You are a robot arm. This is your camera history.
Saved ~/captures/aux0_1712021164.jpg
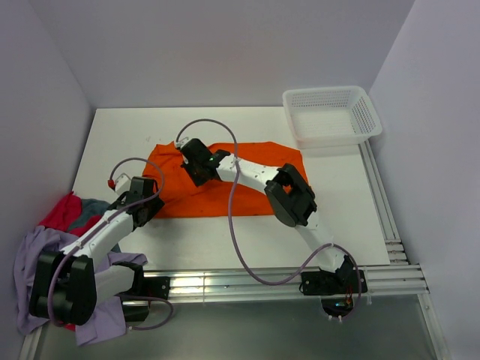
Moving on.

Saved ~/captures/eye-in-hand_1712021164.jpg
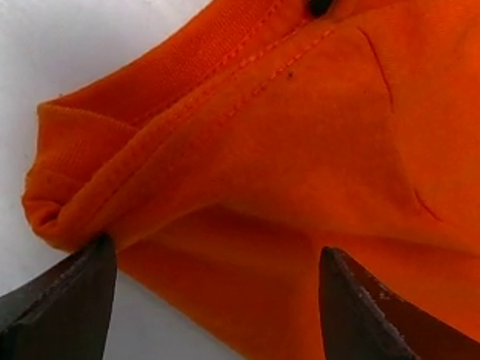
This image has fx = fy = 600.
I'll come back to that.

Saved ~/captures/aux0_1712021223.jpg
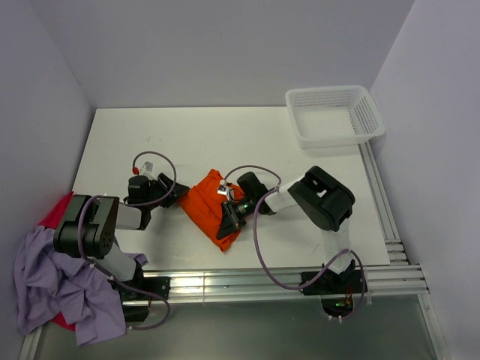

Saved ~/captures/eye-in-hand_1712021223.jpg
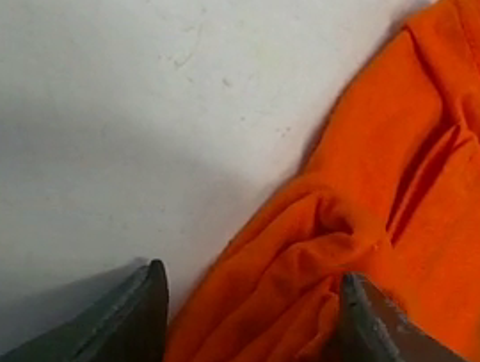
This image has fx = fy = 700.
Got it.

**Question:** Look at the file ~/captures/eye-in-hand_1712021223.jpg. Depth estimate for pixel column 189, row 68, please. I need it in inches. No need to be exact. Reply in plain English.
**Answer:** Pixel column 189, row 68 appears at a camera distance of 6in.

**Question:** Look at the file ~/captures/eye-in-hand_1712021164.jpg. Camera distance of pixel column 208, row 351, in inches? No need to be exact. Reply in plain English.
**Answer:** The depth at pixel column 208, row 351 is 7in.

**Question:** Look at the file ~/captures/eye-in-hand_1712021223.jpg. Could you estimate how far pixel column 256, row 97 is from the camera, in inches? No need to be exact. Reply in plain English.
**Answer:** The picture puts pixel column 256, row 97 at a depth of 7in.

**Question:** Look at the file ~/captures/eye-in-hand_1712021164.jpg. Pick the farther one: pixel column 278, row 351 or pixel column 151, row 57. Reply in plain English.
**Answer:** Between pixel column 278, row 351 and pixel column 151, row 57, the more distant from the lens is pixel column 278, row 351.

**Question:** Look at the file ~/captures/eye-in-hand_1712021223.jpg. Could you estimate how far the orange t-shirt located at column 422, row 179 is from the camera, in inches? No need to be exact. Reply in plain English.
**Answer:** The distance from the camera to the orange t-shirt located at column 422, row 179 is 8in.

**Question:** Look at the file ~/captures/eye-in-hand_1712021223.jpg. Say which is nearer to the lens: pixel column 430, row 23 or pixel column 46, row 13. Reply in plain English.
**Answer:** Between pixel column 430, row 23 and pixel column 46, row 13, the one closer to the camera is pixel column 46, row 13.

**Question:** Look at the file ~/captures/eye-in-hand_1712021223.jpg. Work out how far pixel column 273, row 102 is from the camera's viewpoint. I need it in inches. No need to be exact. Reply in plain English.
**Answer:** Pixel column 273, row 102 is at a depth of 7in.

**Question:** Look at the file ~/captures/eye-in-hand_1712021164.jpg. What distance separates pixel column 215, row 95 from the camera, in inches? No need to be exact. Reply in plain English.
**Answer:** The distance from the camera to pixel column 215, row 95 is 6in.

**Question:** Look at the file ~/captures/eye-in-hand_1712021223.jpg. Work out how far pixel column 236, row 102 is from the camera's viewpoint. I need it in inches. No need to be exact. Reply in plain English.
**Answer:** The depth at pixel column 236, row 102 is 7in.

